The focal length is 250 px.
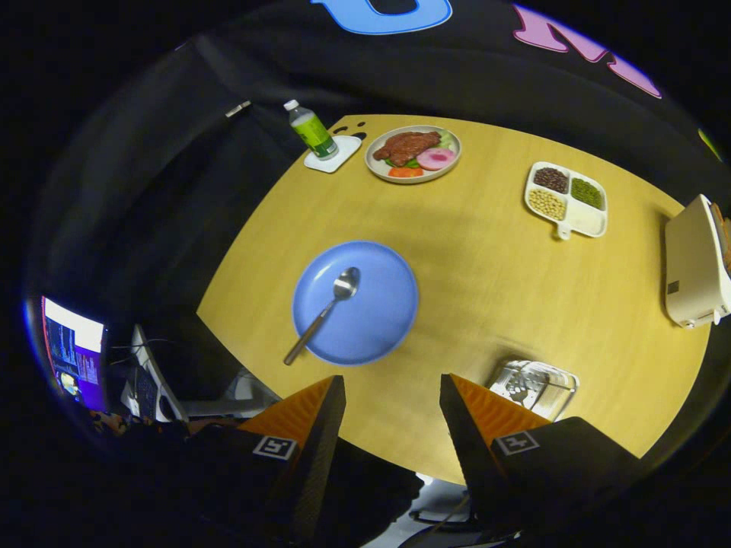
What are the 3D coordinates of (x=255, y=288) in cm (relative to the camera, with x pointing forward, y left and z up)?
(47.8, 22.7, -3.2)

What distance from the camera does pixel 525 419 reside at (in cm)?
7.2

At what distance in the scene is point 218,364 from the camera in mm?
1041

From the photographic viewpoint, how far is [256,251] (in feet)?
1.692

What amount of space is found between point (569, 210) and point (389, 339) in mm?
381

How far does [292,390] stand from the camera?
1.226ft

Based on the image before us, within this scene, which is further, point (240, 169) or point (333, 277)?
point (240, 169)

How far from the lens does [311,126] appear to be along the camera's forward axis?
44.4 centimetres

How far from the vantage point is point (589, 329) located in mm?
237

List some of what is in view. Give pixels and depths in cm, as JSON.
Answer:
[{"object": "dish", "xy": [413, 153], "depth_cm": 43.9}, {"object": "green-labelled bottle", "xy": [311, 129], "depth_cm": 44.8}, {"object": "round wooden table", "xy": [494, 281], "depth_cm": 32.1}, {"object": "divided white tray", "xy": [567, 200], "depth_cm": 30.2}, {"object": "blue plate", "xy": [356, 304], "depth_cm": 37.9}, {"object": "white coaster", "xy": [333, 153], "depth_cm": 53.8}]

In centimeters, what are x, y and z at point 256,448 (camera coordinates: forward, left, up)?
(6.0, 4.1, -6.9)

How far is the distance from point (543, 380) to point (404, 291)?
0.245m

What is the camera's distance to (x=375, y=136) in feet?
1.786

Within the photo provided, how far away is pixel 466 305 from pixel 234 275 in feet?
1.589

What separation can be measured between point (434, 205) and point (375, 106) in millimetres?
499

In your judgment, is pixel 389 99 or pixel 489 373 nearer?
pixel 489 373

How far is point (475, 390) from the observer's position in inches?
4.23

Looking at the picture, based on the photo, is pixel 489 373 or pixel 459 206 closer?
pixel 489 373
